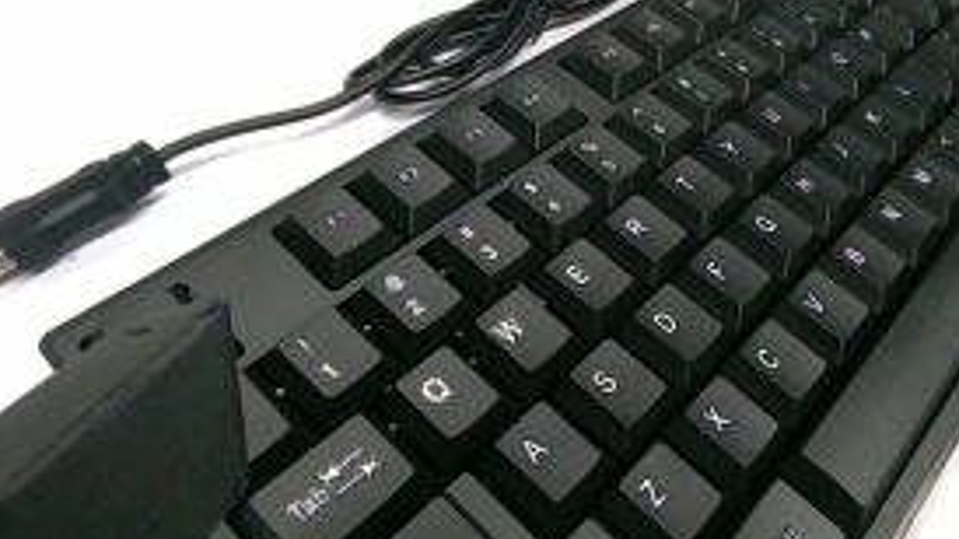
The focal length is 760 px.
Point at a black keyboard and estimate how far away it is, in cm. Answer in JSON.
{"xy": [617, 316], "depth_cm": 15.0}
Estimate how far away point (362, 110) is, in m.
0.20
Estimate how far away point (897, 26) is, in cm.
22.8
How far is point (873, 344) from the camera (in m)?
0.16
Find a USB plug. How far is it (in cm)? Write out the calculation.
Location: (40, 225)
Edge pixels: (36, 192), (66, 251)
Size in the image = sqrt((66 - 36)**2 + (251 - 192)**2) = 66 px
Real size ~ 1.3 cm
Depth = focal length * real size / size in the image = 760 * 1.3 / 66 = 15.0 cm
